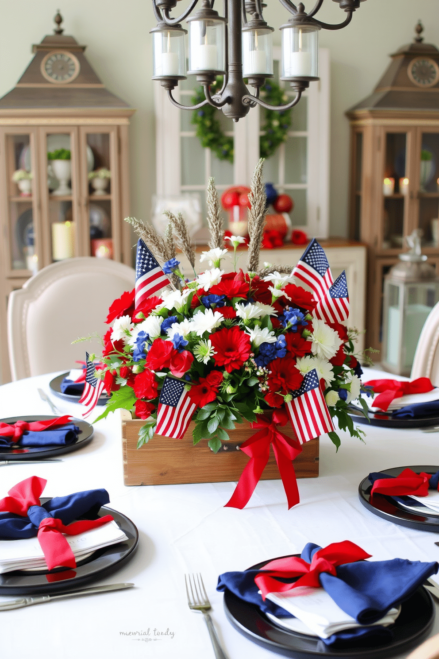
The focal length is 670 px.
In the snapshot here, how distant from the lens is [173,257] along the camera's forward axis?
4.20ft

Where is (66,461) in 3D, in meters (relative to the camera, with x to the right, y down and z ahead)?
(-0.30, 0.26, 1.31)

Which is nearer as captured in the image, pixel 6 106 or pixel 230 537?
pixel 230 537

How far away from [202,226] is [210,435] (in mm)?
3007

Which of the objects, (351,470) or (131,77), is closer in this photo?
(351,470)

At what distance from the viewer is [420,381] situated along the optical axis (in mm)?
1632

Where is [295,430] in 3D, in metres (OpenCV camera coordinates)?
(0.13, 0.17, 1.12)

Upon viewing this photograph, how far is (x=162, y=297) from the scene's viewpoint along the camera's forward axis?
4.01 feet

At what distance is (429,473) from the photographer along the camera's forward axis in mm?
1153

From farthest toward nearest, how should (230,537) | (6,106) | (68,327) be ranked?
(6,106) → (68,327) → (230,537)

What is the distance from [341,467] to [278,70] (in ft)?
10.5

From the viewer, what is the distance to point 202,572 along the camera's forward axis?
0.89 m

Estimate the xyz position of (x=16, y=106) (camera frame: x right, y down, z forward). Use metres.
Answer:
(-1.06, -1.17, 3.51)

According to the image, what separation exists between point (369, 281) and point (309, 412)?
3164 millimetres

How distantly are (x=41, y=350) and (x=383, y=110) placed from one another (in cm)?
272

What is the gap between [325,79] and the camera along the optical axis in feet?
13.0

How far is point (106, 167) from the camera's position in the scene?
3.69m

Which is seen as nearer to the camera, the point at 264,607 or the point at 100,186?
the point at 264,607

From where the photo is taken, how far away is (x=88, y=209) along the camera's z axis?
3.66 meters

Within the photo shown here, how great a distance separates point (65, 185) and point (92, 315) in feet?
5.63

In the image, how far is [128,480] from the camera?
3.87ft

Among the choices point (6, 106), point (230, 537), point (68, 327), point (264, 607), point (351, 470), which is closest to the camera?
point (264, 607)

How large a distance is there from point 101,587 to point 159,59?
1041 millimetres
